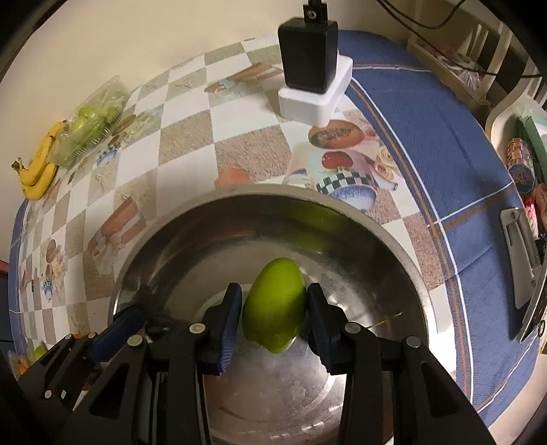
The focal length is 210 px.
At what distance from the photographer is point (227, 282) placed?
0.488 ft

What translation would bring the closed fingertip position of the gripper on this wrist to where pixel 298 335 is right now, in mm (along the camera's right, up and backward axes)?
(17, -32, -4)

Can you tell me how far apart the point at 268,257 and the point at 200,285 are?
0.057 m

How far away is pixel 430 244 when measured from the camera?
13.4 centimetres

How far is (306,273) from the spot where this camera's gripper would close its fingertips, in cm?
2.8

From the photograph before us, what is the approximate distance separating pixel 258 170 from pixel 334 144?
0.237 ft

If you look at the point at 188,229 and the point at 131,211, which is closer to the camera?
the point at 188,229

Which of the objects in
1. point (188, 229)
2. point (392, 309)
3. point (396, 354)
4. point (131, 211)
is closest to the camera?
point (396, 354)

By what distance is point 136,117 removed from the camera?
0.231m

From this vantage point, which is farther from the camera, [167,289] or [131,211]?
[131,211]

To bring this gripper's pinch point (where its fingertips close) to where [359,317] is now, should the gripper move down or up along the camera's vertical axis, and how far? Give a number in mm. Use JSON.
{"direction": "down", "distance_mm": 20}

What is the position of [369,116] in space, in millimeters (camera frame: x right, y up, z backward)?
(99, 122, -174)

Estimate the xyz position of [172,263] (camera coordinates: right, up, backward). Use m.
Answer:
(-0.078, -0.022, -0.149)

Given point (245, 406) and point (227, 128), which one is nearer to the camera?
point (245, 406)

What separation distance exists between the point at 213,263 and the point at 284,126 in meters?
0.142

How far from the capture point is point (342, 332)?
0.076 m

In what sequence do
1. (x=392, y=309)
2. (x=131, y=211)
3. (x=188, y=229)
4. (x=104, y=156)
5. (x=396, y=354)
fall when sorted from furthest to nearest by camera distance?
1. (x=104, y=156)
2. (x=131, y=211)
3. (x=188, y=229)
4. (x=392, y=309)
5. (x=396, y=354)

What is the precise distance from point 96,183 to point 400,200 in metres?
0.354

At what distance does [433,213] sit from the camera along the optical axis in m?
0.140

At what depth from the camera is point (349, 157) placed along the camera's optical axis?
163mm

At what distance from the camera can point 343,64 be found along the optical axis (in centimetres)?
16.2

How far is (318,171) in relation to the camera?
163 millimetres

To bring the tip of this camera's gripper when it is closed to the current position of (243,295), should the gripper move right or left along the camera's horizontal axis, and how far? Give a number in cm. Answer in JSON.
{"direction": "left", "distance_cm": 2.2}

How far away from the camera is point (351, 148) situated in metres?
0.166

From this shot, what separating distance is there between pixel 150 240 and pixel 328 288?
13.0 cm

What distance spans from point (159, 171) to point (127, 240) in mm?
78

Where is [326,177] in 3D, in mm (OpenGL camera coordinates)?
(43, 47, -161)
